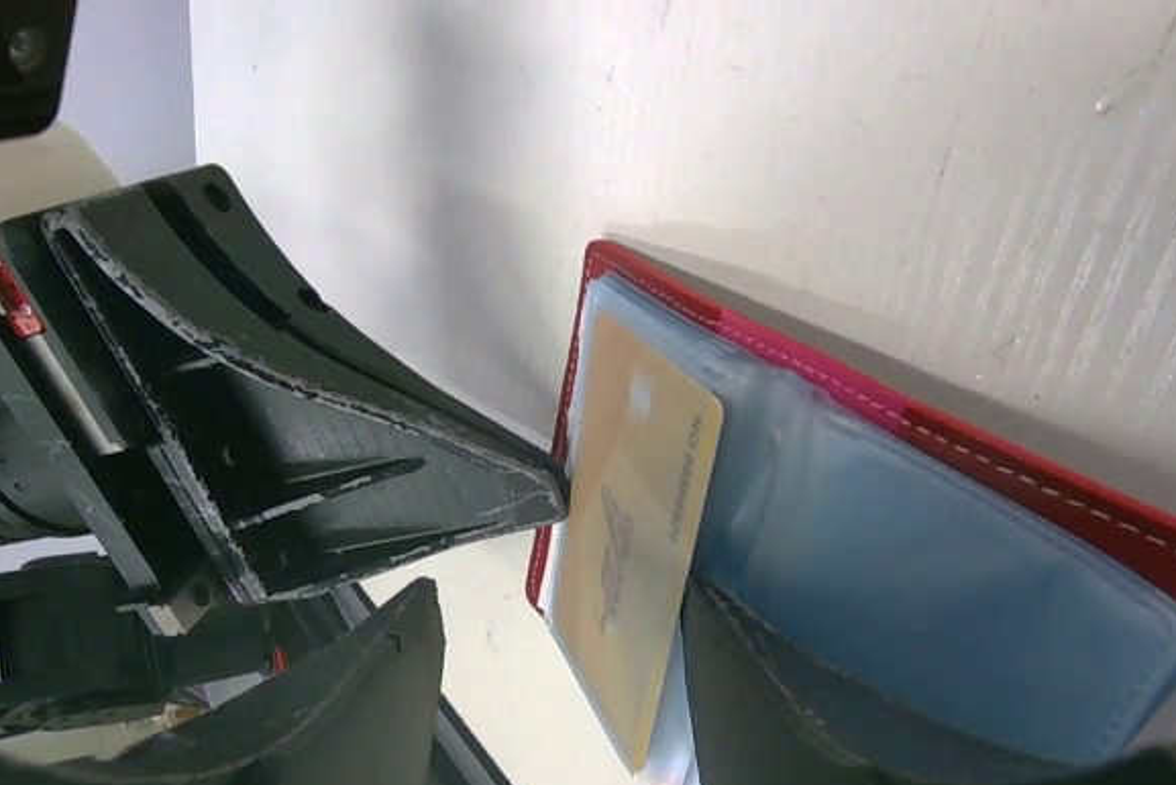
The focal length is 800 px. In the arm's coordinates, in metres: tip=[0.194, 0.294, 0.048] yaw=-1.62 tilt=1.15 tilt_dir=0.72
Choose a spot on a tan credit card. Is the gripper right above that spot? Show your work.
Tan credit card: pixel (647, 429)
Where the gripper would land: (656, 576)
Error right in the picture ≈ -0.004 m
Error up in the picture ≈ 0.030 m
Picture right, in the arm's axes = (cos(yaw), sin(yaw)) = (cos(-1.62), sin(-1.62)) = (-0.049, -0.999)
Picture up, in the arm's axes = (-sin(yaw), cos(yaw)) = (0.999, -0.049)
Move = error right · picture right + error up · picture up = -0.004 · (-0.049, -0.999) + 0.030 · (0.999, -0.049) = (0.030, 0.003) m
Target = tip + move = (0.194, 0.294) + (0.030, 0.003) = (0.224, 0.297) m
Length of the move = √(0.030² + 0.003²) = 0.030 m
Lined up (within 0.02 m)? 0.030 ≥ 0.02, so no
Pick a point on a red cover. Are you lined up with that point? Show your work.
Red cover: pixel (1168, 551)
Where the gripper would land: (656, 576)
Error right in the picture ≈ 0.083 m
Error up in the picture ≈ 0.019 m
Picture right, in the arm's axes = (cos(yaw), sin(yaw)) = (cos(-1.62), sin(-1.62)) = (-0.049, -0.999)
Picture up, in the arm's axes = (-sin(yaw), cos(yaw)) = (0.999, -0.049)
Move = error right · picture right + error up · picture up = 0.083 · (-0.049, -0.999) + 0.019 · (0.999, -0.049) = (0.015, -0.084) m
Target = tip + move = (0.194, 0.294) + (0.015, -0.084) = (0.209, 0.210) m
Length of the move = √(0.015² + (-0.084)²) = 0.085 m
Lined up (within 0.02 m)? 0.085 ≥ 0.02, so no
